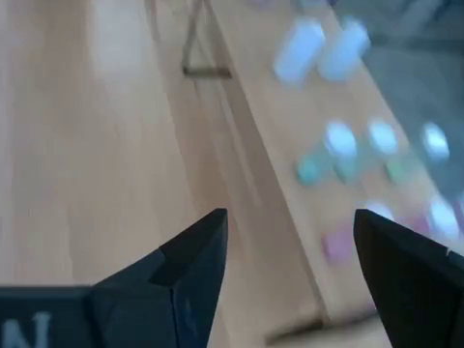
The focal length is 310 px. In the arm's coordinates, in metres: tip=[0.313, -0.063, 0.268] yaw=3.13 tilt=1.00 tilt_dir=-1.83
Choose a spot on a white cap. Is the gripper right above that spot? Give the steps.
White cap: pixel (385, 143)
Where the gripper would land: (176, 328)
Gap right in the picture ≈ 0.127 m
Gap up in the picture ≈ 0.122 m
Picture right, in the arm's axes = (cos(yaw), sin(yaw)) = (cos(3.13), sin(3.13)) = (-1.000, 0.012)
Picture up, in the arm's axes = (-sin(yaw), cos(yaw)) = (-0.012, -1.000)
Move = gap right · picture right + gap up · picture up = 0.127 · (-1.000, 0.012) + 0.122 · (-0.012, -1.000) = (-0.128, -0.120) m
New position = tip + move = (0.313, -0.063) + (-0.128, -0.120) = (0.185, -0.183) m
Distance to move = √((-0.128)² + (-0.120)²) = 0.175 m
Lined up (within 0.02 m)? 0.175 ≥ 0.02, so no
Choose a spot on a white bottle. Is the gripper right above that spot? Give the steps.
White bottle: pixel (304, 40)
Where the gripper would land: (176, 328)
Gap right in the picture ≈ 0.060 m
Gap up in the picture ≈ 0.233 m
Picture right, in the arm's axes = (cos(yaw), sin(yaw)) = (cos(3.13), sin(3.13)) = (-1.000, 0.012)
Picture up, in the arm's axes = (-sin(yaw), cos(yaw)) = (-0.012, -1.000)
Move = gap right · picture right + gap up · picture up = 0.060 · (-1.000, 0.012) + 0.233 · (-0.012, -1.000) = (-0.063, -0.232) m
New position = tip + move = (0.313, -0.063) + (-0.063, -0.232) = (0.250, -0.295) m
Distance to move = √((-0.063)² + (-0.232)²) = 0.240 m
Lined up (within 0.02 m)? 0.240 ≥ 0.02, so no
